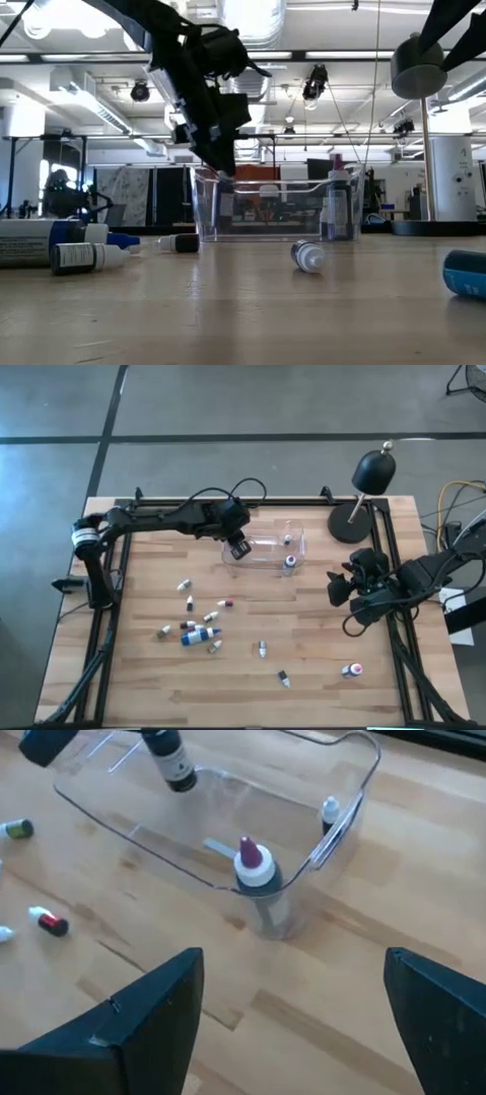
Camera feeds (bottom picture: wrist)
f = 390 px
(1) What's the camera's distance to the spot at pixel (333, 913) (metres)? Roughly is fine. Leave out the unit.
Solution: 0.36
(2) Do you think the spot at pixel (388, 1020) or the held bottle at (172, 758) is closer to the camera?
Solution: spot at pixel (388, 1020)
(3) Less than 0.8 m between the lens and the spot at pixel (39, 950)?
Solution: yes
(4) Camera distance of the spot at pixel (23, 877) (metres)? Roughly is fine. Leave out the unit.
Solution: 0.46
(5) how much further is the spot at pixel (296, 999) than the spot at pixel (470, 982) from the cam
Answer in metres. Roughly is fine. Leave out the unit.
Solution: 0.25
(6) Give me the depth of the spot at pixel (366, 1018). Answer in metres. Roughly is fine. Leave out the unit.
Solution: 0.31
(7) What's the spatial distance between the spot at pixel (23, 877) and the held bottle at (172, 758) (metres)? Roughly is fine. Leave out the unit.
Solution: 0.22
